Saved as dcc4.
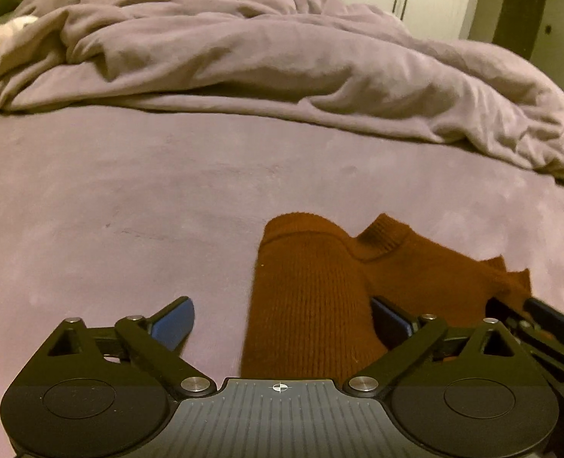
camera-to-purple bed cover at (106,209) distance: 0.191 meters
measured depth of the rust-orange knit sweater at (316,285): 0.122 meters
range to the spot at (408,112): 0.321 meters
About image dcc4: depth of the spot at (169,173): 0.225 meters
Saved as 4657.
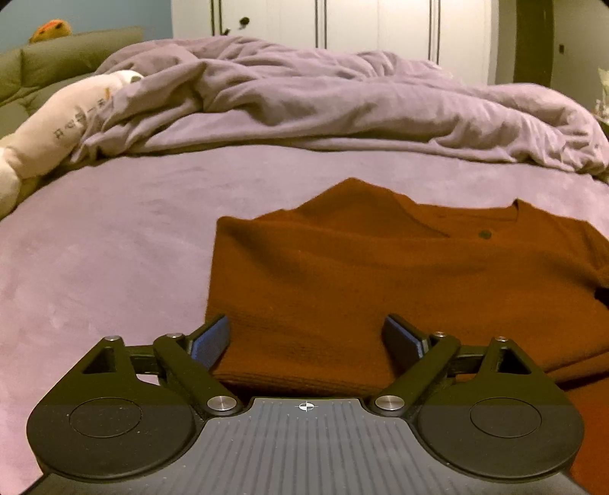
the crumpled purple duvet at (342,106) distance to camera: 0.431 meters
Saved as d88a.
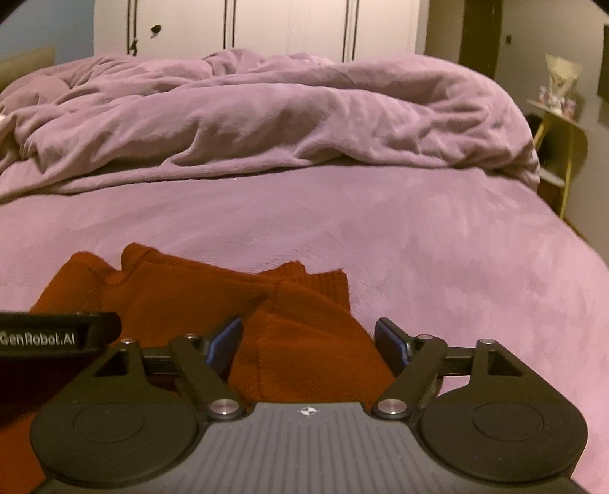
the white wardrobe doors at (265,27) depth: 1.397 meters
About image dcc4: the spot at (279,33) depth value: 0.296 meters
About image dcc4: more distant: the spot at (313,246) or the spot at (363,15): The spot at (363,15)
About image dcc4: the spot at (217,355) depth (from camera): 0.130 meters
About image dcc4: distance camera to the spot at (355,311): 0.111 meters
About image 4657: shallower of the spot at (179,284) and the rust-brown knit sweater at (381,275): The rust-brown knit sweater at (381,275)
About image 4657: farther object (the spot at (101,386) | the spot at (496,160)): The spot at (496,160)
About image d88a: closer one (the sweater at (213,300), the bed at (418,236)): The sweater
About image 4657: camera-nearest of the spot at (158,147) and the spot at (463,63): The spot at (158,147)
